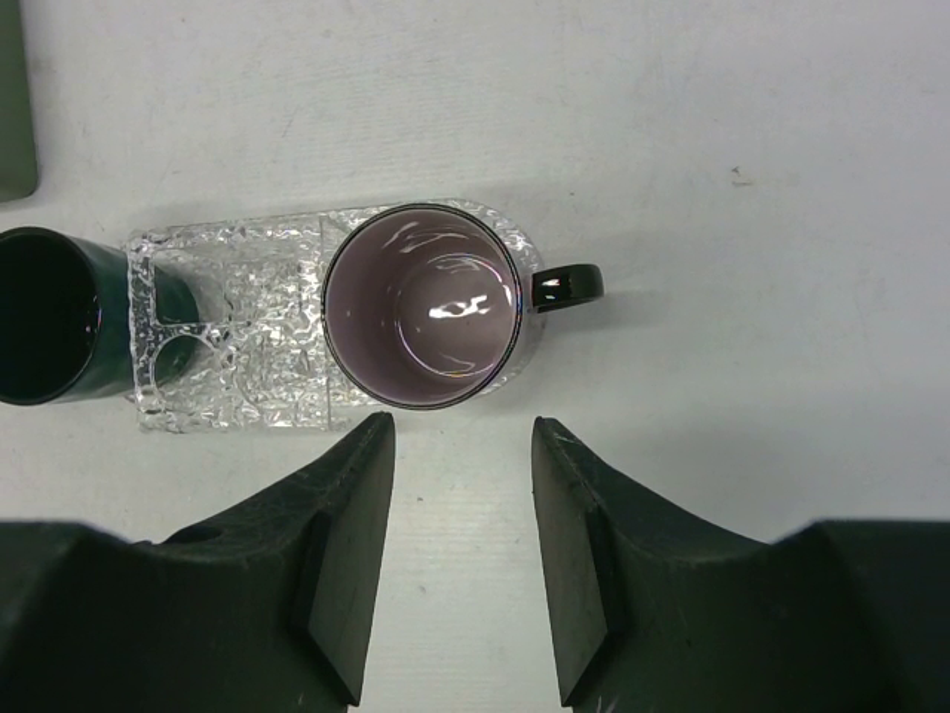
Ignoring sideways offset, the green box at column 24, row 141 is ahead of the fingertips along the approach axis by 10.5 inches.
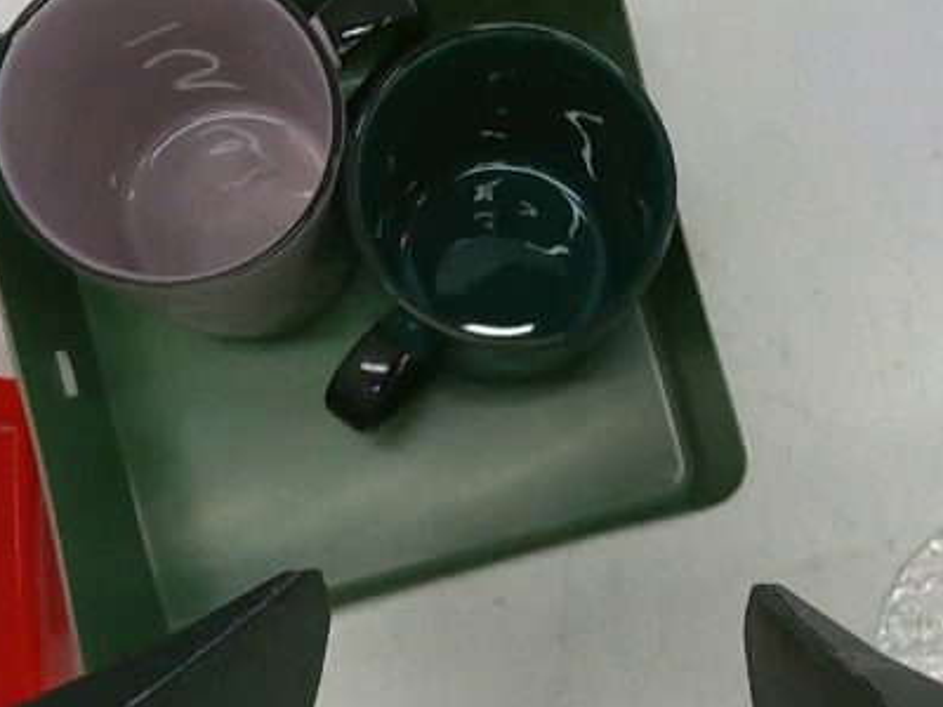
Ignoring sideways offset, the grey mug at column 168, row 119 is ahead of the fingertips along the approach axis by 7.6 inches.
